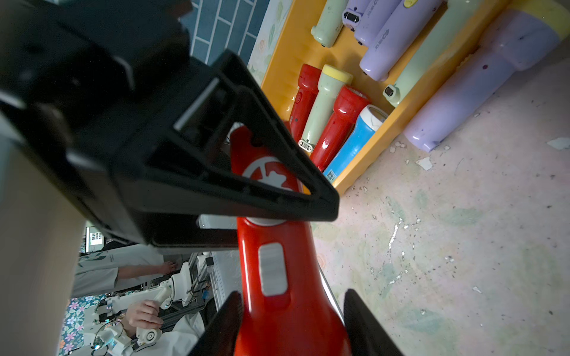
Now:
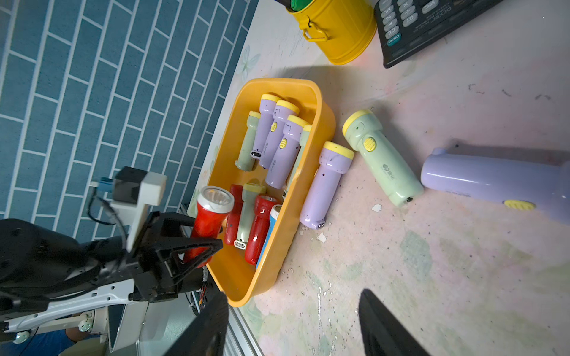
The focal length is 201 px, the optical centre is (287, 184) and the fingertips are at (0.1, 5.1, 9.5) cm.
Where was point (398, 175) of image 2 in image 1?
out of view
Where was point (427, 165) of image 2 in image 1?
out of view
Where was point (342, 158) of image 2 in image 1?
[548, 38]
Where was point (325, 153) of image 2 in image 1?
[512, 23]
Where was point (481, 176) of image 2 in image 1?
out of view
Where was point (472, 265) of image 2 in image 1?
out of view
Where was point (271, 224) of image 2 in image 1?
[356, 131]
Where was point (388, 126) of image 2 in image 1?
out of view
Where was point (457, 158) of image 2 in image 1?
out of view
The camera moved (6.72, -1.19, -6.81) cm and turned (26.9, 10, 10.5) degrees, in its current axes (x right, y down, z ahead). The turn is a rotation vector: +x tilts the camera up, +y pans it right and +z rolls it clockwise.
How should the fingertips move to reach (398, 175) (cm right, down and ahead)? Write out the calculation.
Same point in image 1: out of view, so can't triangulate
Depth ≈ 22.4 cm
Right of the camera = (x - centre x) * depth / focal length = (398 - 287) * 22.4 / 201 = 12.4 cm
Down from the camera = (y - centre y) * depth / focal length = (175 - 184) * 22.4 / 201 = -1.0 cm
From the fingertips = (right, down, depth) - fingertips = (12.4, -1.0, 22.4) - (0.1, 5.1, 9.5) = (12.3, -6.1, 12.9) cm
Between the fingers? no
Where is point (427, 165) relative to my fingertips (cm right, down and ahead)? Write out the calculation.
Same point in image 1: out of view, so can't triangulate
Depth ≈ 20.9 cm
Right of the camera = (x - centre x) * depth / focal length = (427 - 287) * 20.9 / 201 = 14.6 cm
Down from the camera = (y - centre y) * depth / focal length = (165 - 184) * 20.9 / 201 = -2.0 cm
From the fingertips = (right, down, depth) - fingertips = (14.6, -2.0, 20.9) - (0.1, 5.1, 9.5) = (14.5, -7.1, 11.4) cm
Between the fingers? no
